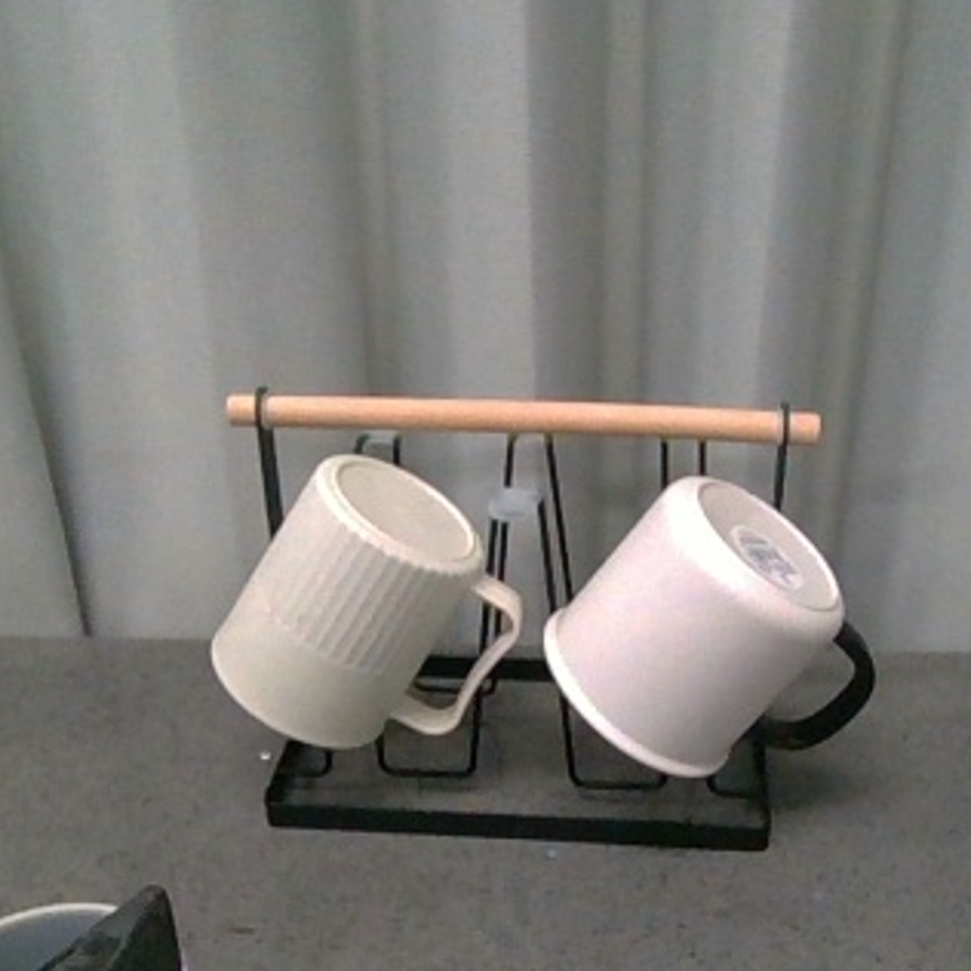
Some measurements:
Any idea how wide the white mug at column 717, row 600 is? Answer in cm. 11.2 cm.
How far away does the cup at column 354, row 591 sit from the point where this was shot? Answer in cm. 46.6 cm.
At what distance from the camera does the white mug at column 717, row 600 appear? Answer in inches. 17.6 in.
